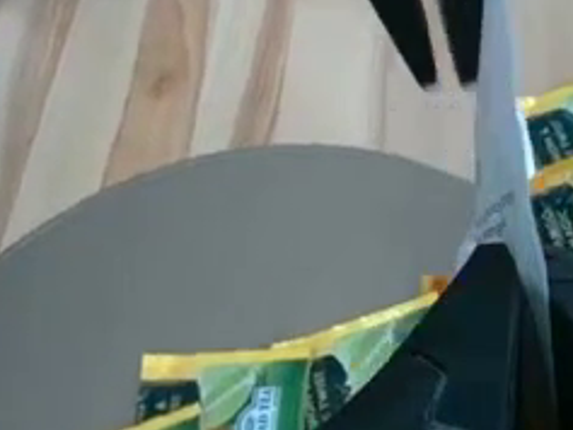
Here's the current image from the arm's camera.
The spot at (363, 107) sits 40 centimetres from the camera.
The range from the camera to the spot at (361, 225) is 37 centimetres.
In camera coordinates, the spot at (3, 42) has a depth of 49 centimetres.
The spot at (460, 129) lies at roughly 38 centimetres from the camera.
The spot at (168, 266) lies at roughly 39 centimetres from the camera.
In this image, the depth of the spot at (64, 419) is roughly 37 centimetres.
